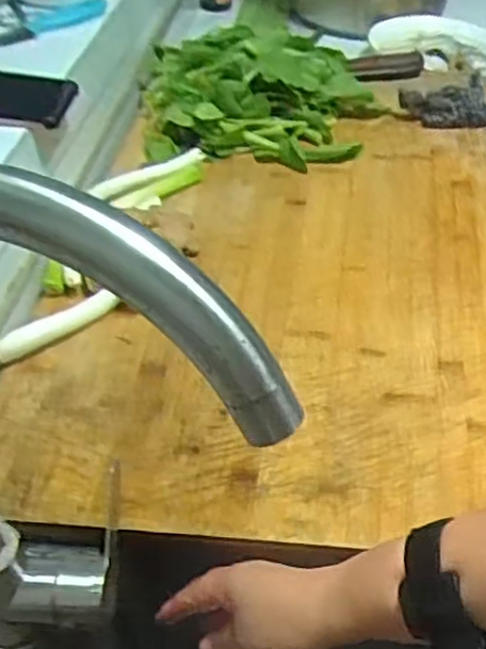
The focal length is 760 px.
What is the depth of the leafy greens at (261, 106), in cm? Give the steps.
Edges: (143, 89), (379, 110)
Actual size ≈ 27.9 cm
Size in pixels = √((379 − 143)² + (110 − 89)²) = 237 px
Depth = focal length × actual size ÷ size in pixels = 760 × 27.9 ÷ 237 = 89.5 cm
